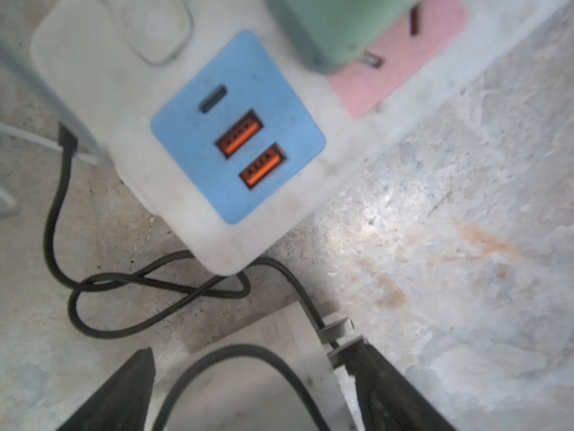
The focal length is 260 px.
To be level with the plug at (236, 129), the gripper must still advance 0.3 in.
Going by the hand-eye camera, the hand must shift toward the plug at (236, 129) up.
